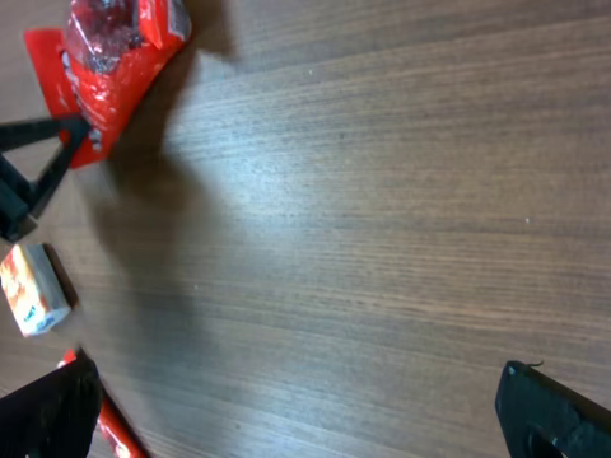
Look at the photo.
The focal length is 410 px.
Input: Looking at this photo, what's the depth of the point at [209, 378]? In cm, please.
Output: around 31 centimetres
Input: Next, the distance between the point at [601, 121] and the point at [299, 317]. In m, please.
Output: around 0.19 metres
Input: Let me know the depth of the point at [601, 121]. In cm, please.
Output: around 19 centimetres
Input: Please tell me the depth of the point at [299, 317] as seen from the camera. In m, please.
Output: around 0.27 metres
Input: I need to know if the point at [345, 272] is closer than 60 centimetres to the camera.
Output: yes
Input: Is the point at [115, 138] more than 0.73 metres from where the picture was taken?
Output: no
